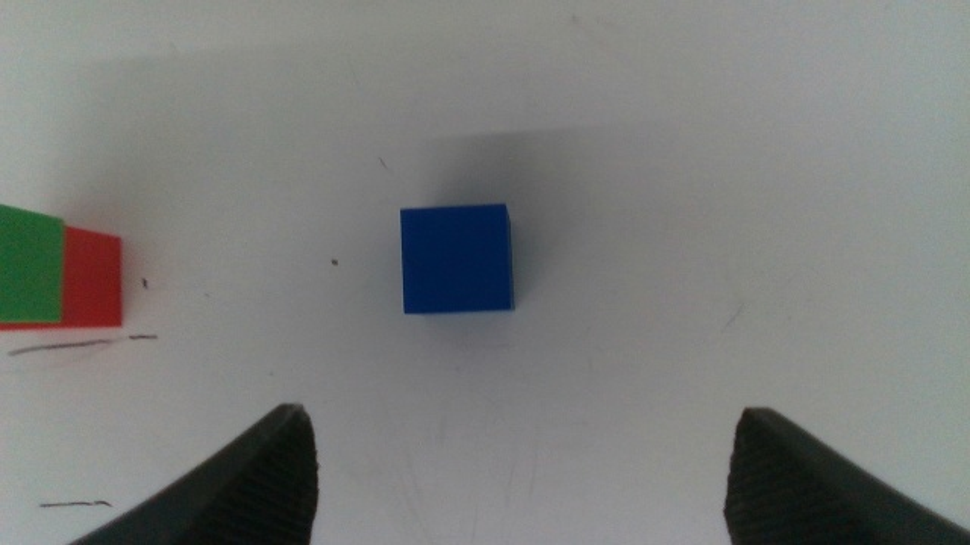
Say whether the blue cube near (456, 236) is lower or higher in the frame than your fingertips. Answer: higher
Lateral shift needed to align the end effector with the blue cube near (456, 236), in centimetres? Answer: left 2.0 centimetres
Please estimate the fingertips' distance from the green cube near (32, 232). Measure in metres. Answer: around 0.279 metres
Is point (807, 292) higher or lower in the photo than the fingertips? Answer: higher
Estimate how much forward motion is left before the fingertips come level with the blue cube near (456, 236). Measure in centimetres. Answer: around 19.7 centimetres
